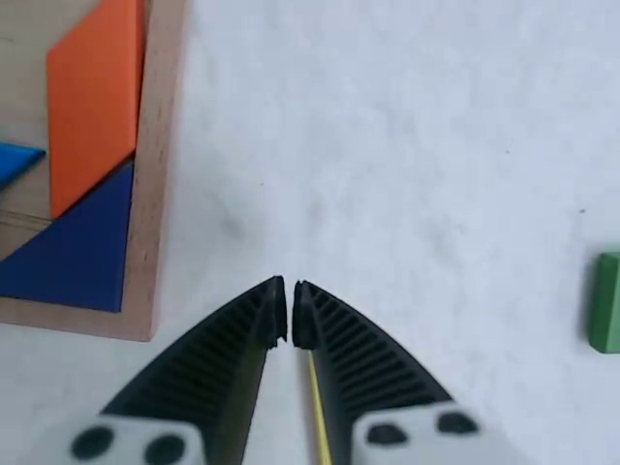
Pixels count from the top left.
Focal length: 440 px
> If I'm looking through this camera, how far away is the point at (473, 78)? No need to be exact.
14 centimetres
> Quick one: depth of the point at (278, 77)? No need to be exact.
14 centimetres
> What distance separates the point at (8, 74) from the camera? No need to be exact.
14 centimetres
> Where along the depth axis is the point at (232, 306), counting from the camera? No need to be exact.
11 centimetres
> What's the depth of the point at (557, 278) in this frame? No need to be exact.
15 centimetres
